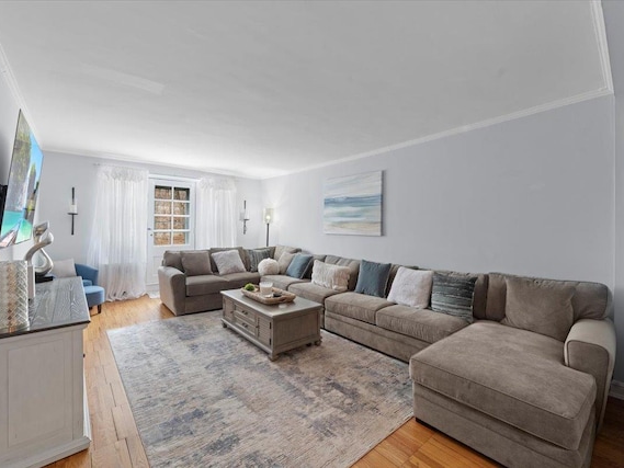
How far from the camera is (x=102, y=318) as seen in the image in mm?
3818

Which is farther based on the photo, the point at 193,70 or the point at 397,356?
the point at 397,356

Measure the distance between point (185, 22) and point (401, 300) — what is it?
297 centimetres

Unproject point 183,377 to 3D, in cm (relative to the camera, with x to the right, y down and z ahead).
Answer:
(-107, 120, 240)

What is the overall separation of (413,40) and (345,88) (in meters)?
0.68

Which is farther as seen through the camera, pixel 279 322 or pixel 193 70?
pixel 279 322

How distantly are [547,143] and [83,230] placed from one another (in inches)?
238

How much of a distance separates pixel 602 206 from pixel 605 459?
179 centimetres

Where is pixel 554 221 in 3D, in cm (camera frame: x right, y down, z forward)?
(214, -11, 258)

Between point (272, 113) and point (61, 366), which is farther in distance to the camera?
point (272, 113)

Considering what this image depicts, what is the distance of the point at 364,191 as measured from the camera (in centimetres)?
420

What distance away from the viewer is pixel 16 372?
57.8 inches

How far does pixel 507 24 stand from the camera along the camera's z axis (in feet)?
5.17

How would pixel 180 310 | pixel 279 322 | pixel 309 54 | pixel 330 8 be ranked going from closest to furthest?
pixel 330 8 < pixel 309 54 < pixel 279 322 < pixel 180 310

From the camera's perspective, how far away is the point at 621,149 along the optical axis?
2.24 m

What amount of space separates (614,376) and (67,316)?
389 centimetres

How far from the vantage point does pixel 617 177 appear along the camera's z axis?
2274 mm

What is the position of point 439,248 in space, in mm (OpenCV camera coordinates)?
(1491, 168, 3408)

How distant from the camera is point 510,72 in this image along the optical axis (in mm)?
2059

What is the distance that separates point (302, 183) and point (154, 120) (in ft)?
9.36

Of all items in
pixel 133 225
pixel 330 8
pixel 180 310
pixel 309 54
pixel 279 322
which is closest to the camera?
pixel 330 8

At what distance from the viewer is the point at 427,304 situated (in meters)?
3.00

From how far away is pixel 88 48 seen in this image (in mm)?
1812
